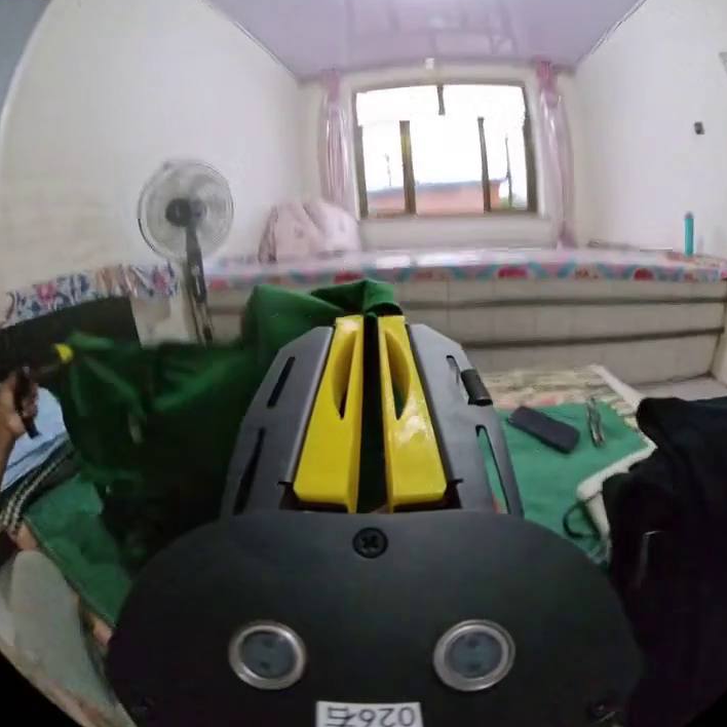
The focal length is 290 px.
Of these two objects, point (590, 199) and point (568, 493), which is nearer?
point (568, 493)

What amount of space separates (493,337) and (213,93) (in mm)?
2819

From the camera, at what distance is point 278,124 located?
7.899 feet

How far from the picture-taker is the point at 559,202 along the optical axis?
2503 millimetres

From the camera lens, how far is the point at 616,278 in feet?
4.29

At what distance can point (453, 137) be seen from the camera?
2.71 meters

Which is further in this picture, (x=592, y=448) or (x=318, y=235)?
(x=318, y=235)

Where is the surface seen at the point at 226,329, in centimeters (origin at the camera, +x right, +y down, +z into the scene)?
(-92.3, -20.9, 181.4)

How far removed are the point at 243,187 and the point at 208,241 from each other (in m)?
1.31

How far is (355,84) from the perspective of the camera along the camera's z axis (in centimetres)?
254.4

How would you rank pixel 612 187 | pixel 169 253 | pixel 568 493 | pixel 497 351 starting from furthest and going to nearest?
pixel 612 187, pixel 497 351, pixel 169 253, pixel 568 493

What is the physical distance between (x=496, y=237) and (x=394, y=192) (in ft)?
4.67

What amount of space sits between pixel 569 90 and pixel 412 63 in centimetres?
199.7

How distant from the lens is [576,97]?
183.9cm

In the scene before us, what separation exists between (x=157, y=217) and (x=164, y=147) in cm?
79.1

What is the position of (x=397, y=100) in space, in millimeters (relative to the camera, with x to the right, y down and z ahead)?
(388, -3227, 2597)

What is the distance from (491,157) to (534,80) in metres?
1.24

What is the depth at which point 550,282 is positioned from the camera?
1.39 meters

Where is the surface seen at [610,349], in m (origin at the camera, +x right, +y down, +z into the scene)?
(1.619, -0.033, 1.477)

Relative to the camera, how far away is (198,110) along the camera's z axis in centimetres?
142.4

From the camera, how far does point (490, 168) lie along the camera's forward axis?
2778 millimetres

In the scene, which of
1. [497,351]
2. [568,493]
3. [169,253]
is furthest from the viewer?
[497,351]
